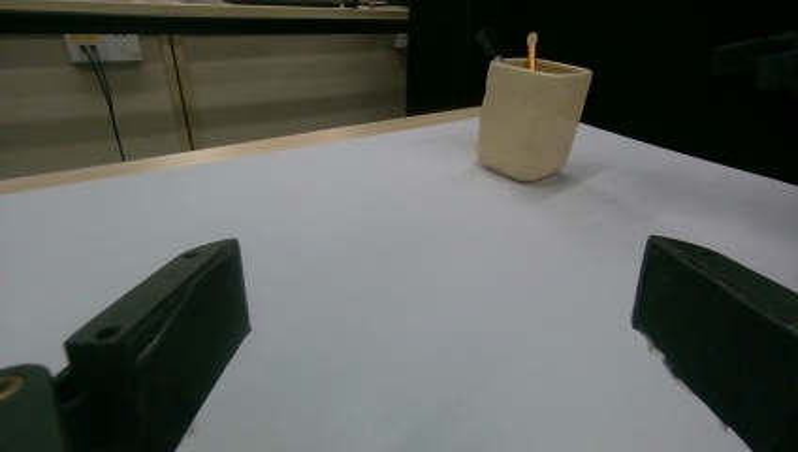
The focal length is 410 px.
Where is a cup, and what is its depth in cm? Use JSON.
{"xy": [531, 117], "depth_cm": 38.9}
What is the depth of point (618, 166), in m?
0.493
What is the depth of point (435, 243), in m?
0.317
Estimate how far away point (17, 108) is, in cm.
110.4
